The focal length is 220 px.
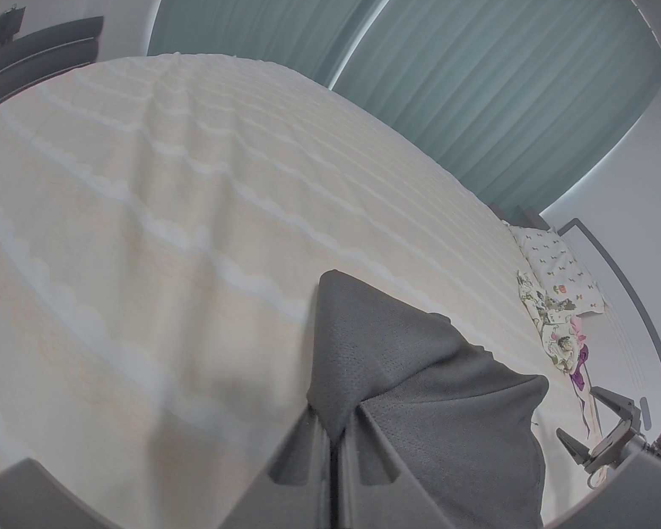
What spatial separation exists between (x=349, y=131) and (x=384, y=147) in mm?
138

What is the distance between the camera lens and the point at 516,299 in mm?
431

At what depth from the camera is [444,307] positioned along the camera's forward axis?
0.228 metres

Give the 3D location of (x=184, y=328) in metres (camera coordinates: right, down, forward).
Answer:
(-0.074, 0.031, 0.095)

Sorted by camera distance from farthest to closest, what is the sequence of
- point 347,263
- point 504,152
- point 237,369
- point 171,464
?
point 504,152 > point 347,263 > point 237,369 > point 171,464

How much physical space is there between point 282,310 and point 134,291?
0.084 m

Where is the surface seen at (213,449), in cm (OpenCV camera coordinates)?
(-5.1, 7.8, 6.8)

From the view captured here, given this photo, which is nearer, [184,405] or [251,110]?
[184,405]

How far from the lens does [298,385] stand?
10.7cm

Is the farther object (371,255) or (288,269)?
(371,255)

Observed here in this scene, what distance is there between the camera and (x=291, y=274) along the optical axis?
0.152 metres

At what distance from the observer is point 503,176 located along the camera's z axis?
1.299m

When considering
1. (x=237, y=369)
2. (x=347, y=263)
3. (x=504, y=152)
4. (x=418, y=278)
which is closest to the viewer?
(x=237, y=369)

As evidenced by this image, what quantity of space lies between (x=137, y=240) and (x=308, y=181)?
0.592 ft

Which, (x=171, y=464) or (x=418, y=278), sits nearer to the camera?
(x=171, y=464)

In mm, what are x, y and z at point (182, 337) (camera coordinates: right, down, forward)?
(-73, 35, 92)

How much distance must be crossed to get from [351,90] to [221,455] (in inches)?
63.54

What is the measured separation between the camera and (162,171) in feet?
0.479

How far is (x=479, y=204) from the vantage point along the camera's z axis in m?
1.024

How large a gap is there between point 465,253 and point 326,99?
0.687 m

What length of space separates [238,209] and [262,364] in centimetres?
11.7

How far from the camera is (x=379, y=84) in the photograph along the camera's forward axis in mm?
1122

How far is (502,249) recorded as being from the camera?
66.1 cm
